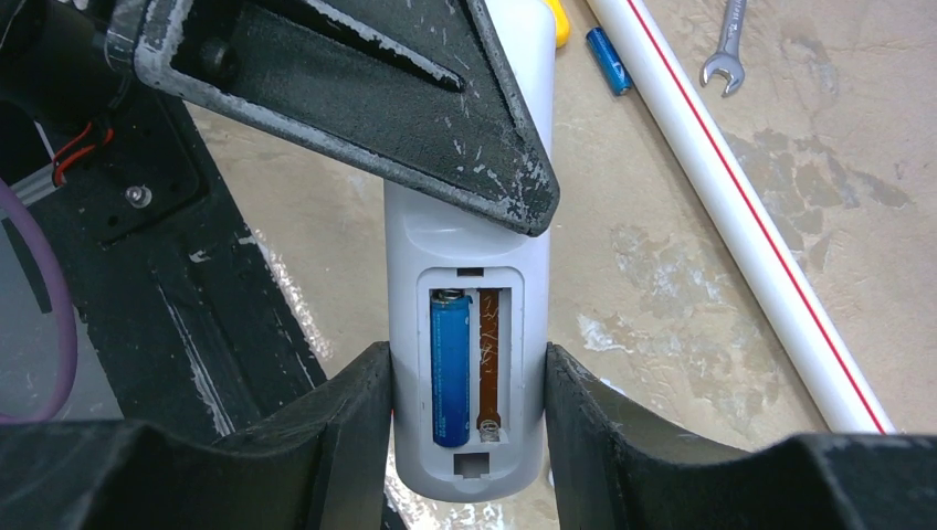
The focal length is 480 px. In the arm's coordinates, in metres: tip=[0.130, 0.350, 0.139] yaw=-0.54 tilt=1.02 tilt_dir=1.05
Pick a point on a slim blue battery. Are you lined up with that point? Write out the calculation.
Slim blue battery: at (450, 303)
Going straight down, the gripper lands at: (471, 356)
Error right in the picture ≈ -0.004 m
Error up in the picture ≈ 0.013 m
Picture right, in the arm's axes = (cos(yaw), sin(yaw)) = (cos(-0.54), sin(-0.54)) = (0.858, -0.514)
Picture up, in the arm's axes = (-sin(yaw), cos(yaw)) = (0.514, 0.858)
Move = error right · picture right + error up · picture up = -0.004 · (0.858, -0.514) + 0.013 · (0.514, 0.858) = (0.003, 0.013) m
Goal = tip + move = (0.130, 0.350) + (0.003, 0.013) = (0.133, 0.363) m
Length of the move = √(0.003² + 0.013²) = 0.013 m
Lined up (within 0.02 m)? 0.013 < 0.02, so yes
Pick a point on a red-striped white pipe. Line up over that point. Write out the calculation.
Red-striped white pipe: at (834, 380)
Going straight down, the gripper lands at: (471, 356)
Error right in the picture ≈ 0.175 m
Error up in the picture ≈ -0.010 m
Picture right, in the arm's axes = (cos(yaw), sin(yaw)) = (cos(-0.54), sin(-0.54)) = (0.858, -0.514)
Picture up, in the arm's axes = (-sin(yaw), cos(yaw)) = (0.514, 0.858)
Move = error right · picture right + error up · picture up = 0.175 · (0.858, -0.514) + (-0.010) · (0.514, 0.858) = (0.145, -0.099) m
Goal = tip + move = (0.130, 0.350) + (0.145, -0.099) = (0.275, 0.251) m
Length of the move = √(0.145² + (-0.099)²) = 0.176 m
Lined up already (within 0.02 m)? 0.176 ≥ 0.02, so no
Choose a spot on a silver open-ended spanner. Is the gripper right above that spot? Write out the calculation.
Silver open-ended spanner: at (724, 65)
Going straight down, the gripper lands at: (471, 356)
Error right in the picture ≈ 0.146 m
Error up in the picture ≈ 0.174 m
Picture right, in the arm's axes = (cos(yaw), sin(yaw)) = (cos(-0.54), sin(-0.54)) = (0.858, -0.514)
Picture up, in the arm's axes = (-sin(yaw), cos(yaw)) = (0.514, 0.858)
Move = error right · picture right + error up · picture up = 0.146 · (0.858, -0.514) + 0.174 · (0.514, 0.858) = (0.215, 0.074) m
Goal = tip + move = (0.130, 0.350) + (0.215, 0.074) = (0.345, 0.424) m
Length of the move = √(0.215² + 0.074²) = 0.227 m
Lined up (within 0.02 m)? 0.227 ≥ 0.02, so no
